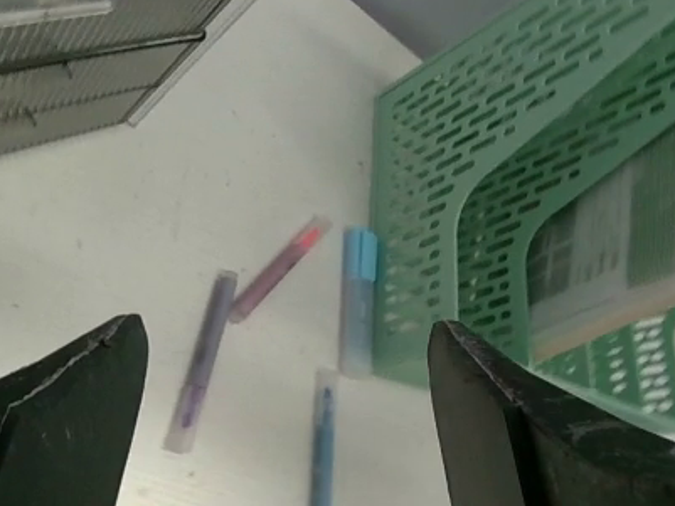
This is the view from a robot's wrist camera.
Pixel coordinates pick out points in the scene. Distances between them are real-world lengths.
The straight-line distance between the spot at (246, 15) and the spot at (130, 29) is 24.4 centimeters.
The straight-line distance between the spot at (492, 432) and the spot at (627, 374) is 55.3 centimeters.
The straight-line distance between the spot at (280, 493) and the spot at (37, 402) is 34.7 centimeters.
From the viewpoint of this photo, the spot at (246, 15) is 52.2 centimeters away.
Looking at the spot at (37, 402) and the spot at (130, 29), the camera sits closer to the spot at (37, 402).
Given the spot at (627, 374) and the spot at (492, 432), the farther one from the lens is the spot at (627, 374).
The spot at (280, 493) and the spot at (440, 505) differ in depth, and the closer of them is the spot at (280, 493).
